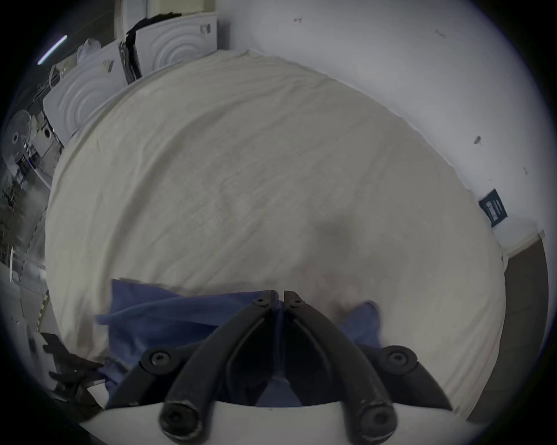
Operator: closer one? the surface at <249, 335> / the surface at <173, 180>
Answer in a sentence.
Robot: In the comparison between the surface at <249, 335> and the surface at <173, 180>, the closer to the camera is the surface at <249, 335>.
Operator: the depth at the surface at <413, 176>? Answer in a sentence.
Robot: The camera sees the surface at <413, 176> at a depth of 10.0 inches.
Operator: From the camera, how far is the surface at <397, 219>? Answer in a sentence.
Robot: Seen from the camera, the surface at <397, 219> lies at a depth of 7.8 inches.
Operator: What's the depth to the surface at <402, 324>? Answer in a sentence.
Robot: In camera coordinates, the surface at <402, 324> has a depth of 5.4 inches.
Operator: In this picture, how far from the camera is the surface at <259, 209>? Answer in a sentence.
Robot: The distance between the lens and the surface at <259, 209> is 7.0 inches.
Operator: The surface at <173, 180> to the surface at <413, 176>, how far? Answer in a sentence.
Robot: The surface at <413, 176> lies at a distance from the surface at <173, 180> of about 16.5 inches.
Operator: Tell me how far into the scene the surface at <412, 254> sits, measured from the camera. Answer in a sentence.
Robot: In camera coordinates, the surface at <412, 254> has a depth of 7.0 inches.
Operator: What distance is there between the surface at <412, 254> and the surface at <397, 219>? Answer in a sentence.
Robot: distance from the surface at <412, 254> to the surface at <397, 219> is roughly 2.2 inches
